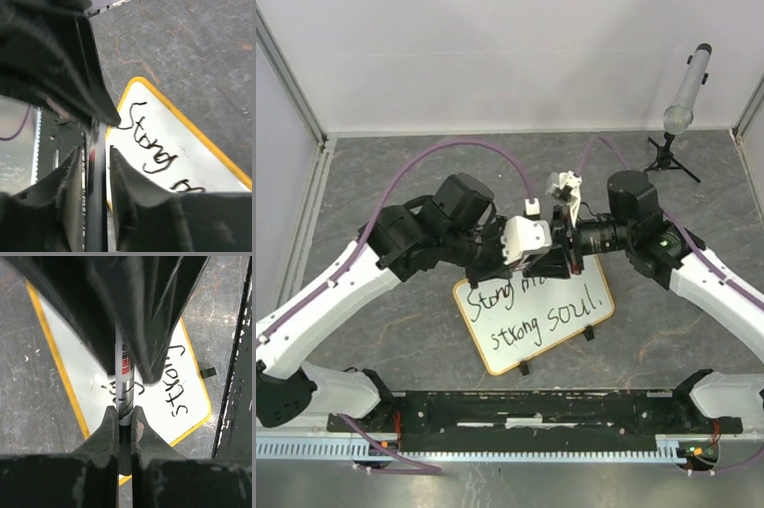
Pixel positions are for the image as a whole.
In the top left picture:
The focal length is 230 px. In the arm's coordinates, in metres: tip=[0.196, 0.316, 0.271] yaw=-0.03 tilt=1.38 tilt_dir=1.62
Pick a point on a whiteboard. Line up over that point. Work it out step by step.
Whiteboard: at (176, 152)
Where the gripper would land: (95, 152)
Gap right in the picture ~ 0.044 m
Gap up in the picture ~ 0.035 m
Picture right, in the arm's axes = (cos(yaw), sin(yaw)) = (cos(-0.03), sin(-0.03)) = (1.000, -0.030)
Picture up, in the arm's axes = (-sin(yaw), cos(yaw)) = (0.030, 1.000)
Move = gap right * picture right + gap up * picture up = 0.044 * (1.000, -0.030) + 0.035 * (0.030, 1.000) = (0.045, 0.034) m
Target = tip + move = (0.196, 0.316) + (0.045, 0.034) = (0.241, 0.350) m
Distance to move = sqrt(0.045**2 + 0.034**2) = 0.056 m
Lined up to begin with (within 0.02 m)? 0.056 >= 0.02, so no
